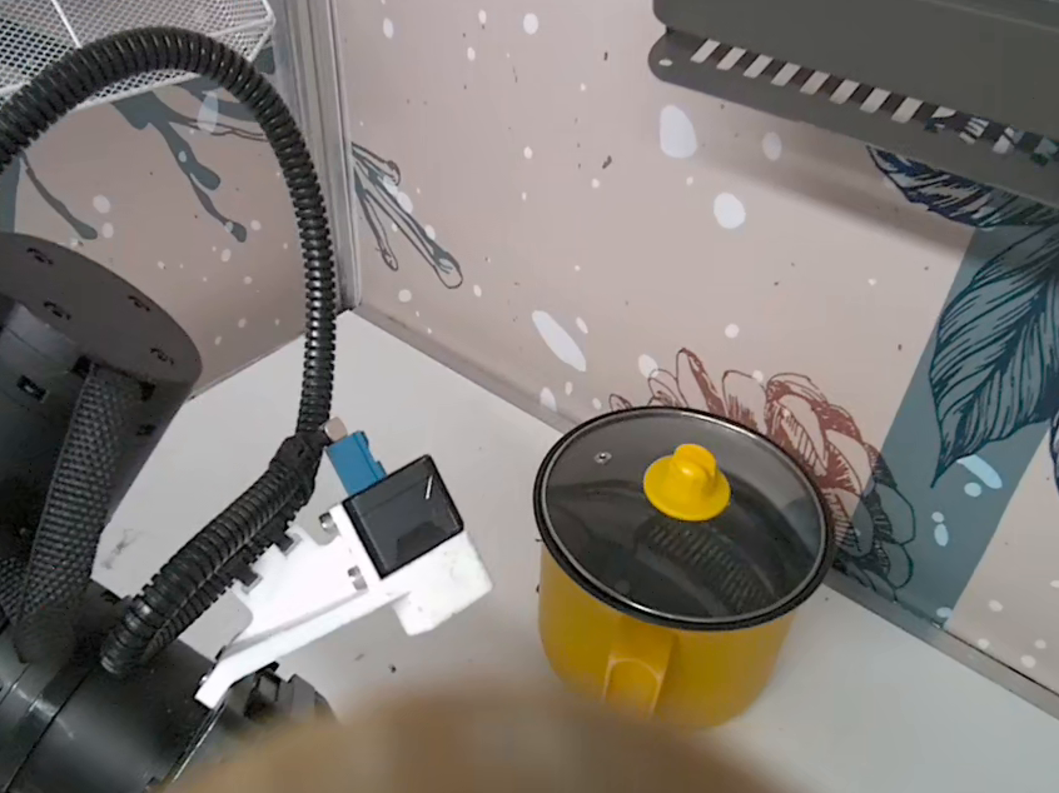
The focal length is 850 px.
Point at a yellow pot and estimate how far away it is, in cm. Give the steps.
Pixel: (684, 520)
Endpoints: (538, 526), (802, 601)
Span in the image = √((802 − 538)² + (601 − 526)²) = 274 px
Real span ≈ 14.8 cm
Depth = focal length × real span / span in the image = 850 × 14.8 / 274 = 45.9 cm
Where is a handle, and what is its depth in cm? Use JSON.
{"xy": [642, 646], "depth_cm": 43.6}
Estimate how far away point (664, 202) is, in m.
0.616
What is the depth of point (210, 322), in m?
0.805
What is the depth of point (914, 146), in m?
0.351
